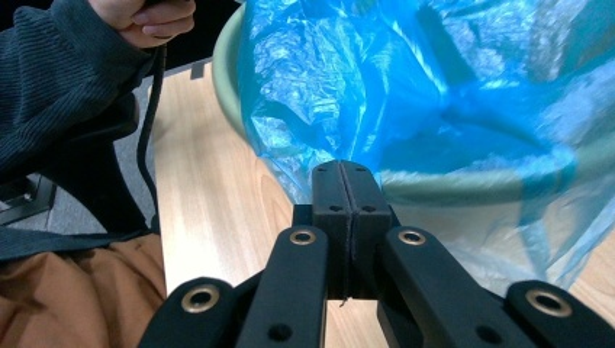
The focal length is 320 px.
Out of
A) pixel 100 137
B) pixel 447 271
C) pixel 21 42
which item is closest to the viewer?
pixel 447 271

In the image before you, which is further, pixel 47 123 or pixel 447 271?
pixel 47 123

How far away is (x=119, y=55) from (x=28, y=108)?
0.354 feet

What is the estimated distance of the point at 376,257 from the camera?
0.079 m

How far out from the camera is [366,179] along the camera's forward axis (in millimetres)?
96

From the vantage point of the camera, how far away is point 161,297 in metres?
0.335

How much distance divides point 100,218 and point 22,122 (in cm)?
22.6

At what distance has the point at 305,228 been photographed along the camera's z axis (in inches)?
2.99

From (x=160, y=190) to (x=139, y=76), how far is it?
0.436 feet

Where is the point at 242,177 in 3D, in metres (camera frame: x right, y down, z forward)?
(-0.076, 0.005, 0.373)

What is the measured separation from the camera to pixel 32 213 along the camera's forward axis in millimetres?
1187

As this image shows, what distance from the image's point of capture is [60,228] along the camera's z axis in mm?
1148

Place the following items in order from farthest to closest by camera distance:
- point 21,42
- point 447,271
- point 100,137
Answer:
point 100,137, point 21,42, point 447,271

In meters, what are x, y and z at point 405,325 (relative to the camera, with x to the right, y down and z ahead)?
(0.021, 0.033, 0.068)

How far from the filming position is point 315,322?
49 millimetres

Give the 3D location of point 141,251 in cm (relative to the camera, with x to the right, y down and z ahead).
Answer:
(-19.7, 9.3, 37.3)

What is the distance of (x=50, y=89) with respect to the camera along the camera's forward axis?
314mm

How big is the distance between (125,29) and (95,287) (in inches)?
10.59

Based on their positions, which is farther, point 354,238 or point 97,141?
point 97,141

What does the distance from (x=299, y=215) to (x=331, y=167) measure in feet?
0.083

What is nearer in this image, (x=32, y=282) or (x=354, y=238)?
(x=354, y=238)

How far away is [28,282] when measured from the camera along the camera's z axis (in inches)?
12.14

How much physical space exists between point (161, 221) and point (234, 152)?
0.117 m
